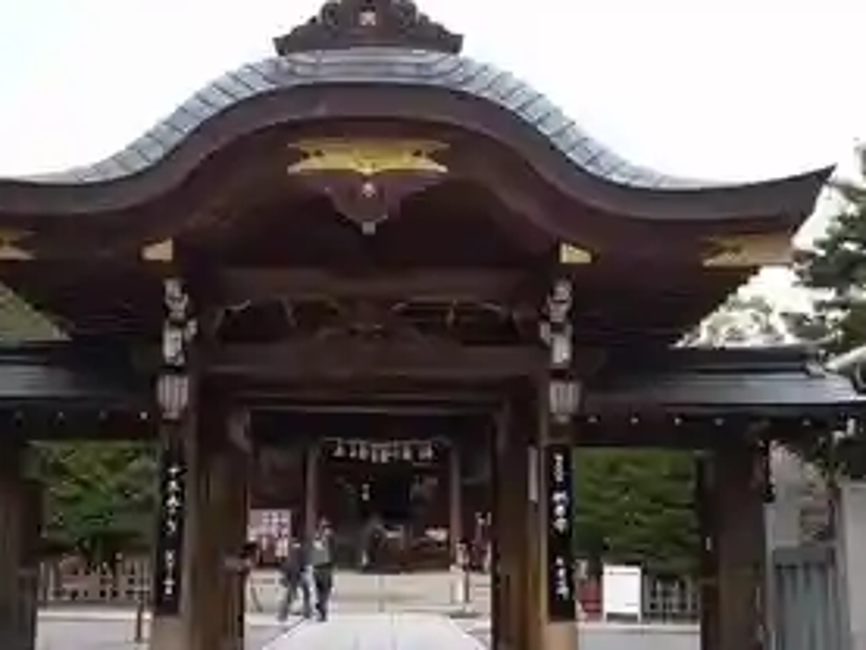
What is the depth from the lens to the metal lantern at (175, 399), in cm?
906.2
